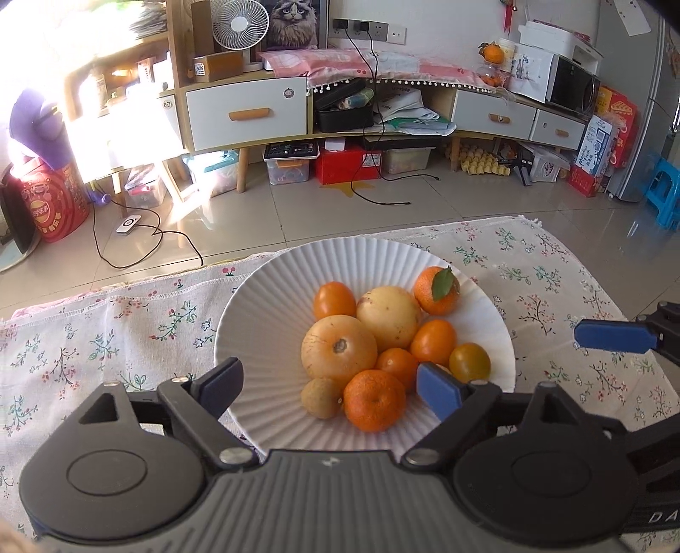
Question: Compare the depth of the point at 514,126 and the point at 244,320; which is closer to the camera?
Answer: The point at 244,320

Question: Compare the depth of the point at 421,287 and the point at 71,170; which is closer to the camera?
Answer: The point at 421,287

Question: Compare the depth of the point at 188,46 and the point at 455,135; which is closer to the camera?
Answer: The point at 188,46

Question: depth from camera for the point at 213,400
Give it in mm.
Answer: 115 millimetres

Question: Based on this photo, what's the distance between the point at 455,135 and the point at 213,400? Give it in mm.
Answer: 1241 millimetres

Question: What distance separates the point at 71,170 from the point at 514,126? Give it in mm.
Answer: 1771 millimetres

